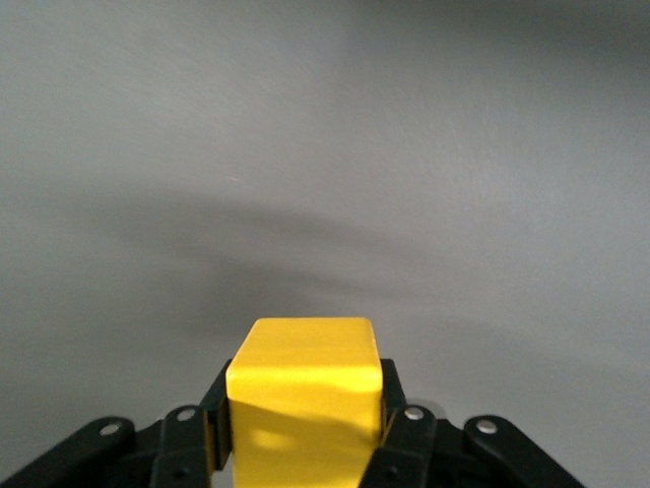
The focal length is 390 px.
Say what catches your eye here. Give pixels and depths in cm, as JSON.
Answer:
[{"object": "yellow block", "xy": [303, 390], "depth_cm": 12.3}]

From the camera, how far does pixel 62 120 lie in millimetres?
284

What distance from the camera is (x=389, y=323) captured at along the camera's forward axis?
11.87 inches

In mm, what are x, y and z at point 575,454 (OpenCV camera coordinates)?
(201, 170, 315)

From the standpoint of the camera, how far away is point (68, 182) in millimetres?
294

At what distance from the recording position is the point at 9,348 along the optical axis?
32.6 centimetres

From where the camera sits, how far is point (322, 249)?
293 mm

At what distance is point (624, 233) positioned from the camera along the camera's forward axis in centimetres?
27.7

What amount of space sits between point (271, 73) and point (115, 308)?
218 millimetres

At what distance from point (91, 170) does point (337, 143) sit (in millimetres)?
184

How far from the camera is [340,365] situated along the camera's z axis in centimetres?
12.7

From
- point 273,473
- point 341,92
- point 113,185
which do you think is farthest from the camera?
point 113,185

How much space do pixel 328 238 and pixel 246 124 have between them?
3.94 inches

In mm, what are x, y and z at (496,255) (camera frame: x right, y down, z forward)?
(123, 7, 286)

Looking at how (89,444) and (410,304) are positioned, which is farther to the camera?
(410,304)

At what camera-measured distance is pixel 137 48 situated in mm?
271

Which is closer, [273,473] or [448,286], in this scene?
[273,473]
